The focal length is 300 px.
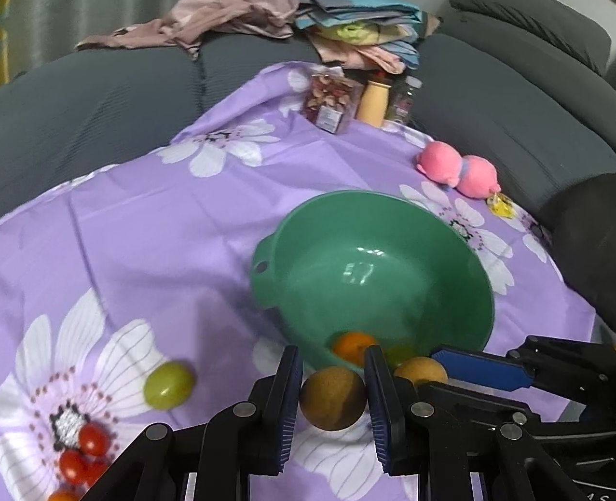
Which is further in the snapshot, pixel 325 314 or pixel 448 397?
pixel 325 314

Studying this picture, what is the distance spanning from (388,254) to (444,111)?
0.53 meters

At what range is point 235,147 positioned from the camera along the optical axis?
0.46m

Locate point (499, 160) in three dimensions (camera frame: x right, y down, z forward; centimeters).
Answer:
(44.5, -22.8, 57.9)

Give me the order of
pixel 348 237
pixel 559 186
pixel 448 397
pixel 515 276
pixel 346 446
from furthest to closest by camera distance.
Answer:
pixel 559 186
pixel 515 276
pixel 348 237
pixel 346 446
pixel 448 397

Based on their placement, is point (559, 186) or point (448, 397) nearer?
point (448, 397)

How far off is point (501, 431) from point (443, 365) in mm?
83

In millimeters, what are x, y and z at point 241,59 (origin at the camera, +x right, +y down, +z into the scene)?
(-139, -378, 492)

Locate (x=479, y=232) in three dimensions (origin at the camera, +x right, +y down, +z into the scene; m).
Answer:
(0.303, -0.037, 0.465)

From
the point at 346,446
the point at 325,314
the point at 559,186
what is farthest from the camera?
the point at 559,186

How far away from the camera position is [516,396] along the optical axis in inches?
9.63

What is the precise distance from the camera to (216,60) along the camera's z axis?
1.545 ft

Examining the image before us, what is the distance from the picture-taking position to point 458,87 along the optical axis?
2.030ft

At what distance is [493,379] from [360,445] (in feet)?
0.34

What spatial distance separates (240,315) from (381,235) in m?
0.18

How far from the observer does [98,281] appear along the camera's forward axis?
258mm

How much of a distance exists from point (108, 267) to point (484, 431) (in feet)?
1.14

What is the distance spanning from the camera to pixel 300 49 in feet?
1.83

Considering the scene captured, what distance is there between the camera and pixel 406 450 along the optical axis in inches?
2.39

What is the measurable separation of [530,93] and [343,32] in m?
0.52

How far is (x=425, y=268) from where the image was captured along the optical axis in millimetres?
319

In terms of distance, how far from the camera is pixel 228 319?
0.24 meters

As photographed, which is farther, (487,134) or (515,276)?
(487,134)
